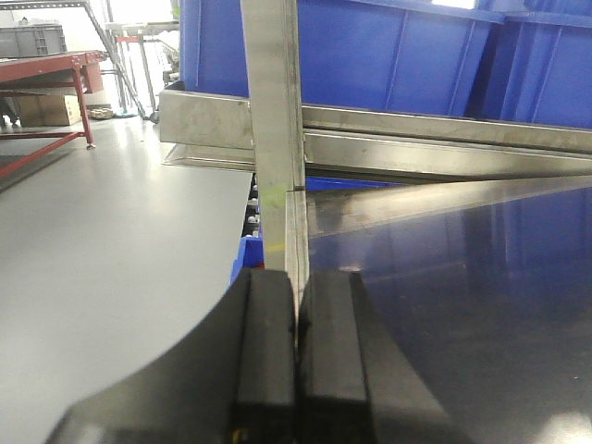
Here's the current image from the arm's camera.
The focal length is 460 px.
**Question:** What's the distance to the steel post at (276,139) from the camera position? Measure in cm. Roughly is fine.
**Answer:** It's about 58 cm away.

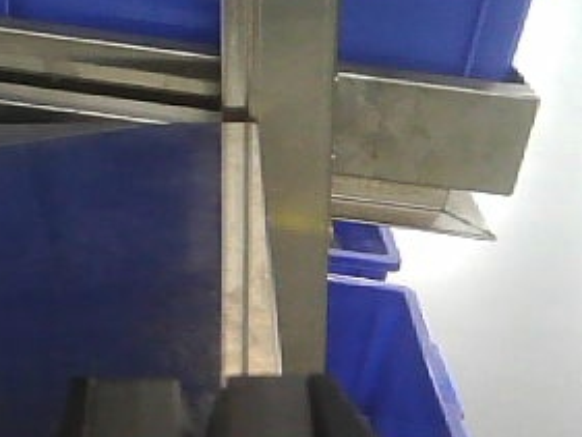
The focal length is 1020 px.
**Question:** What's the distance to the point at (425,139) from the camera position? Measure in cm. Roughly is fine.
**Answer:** It's about 65 cm away.

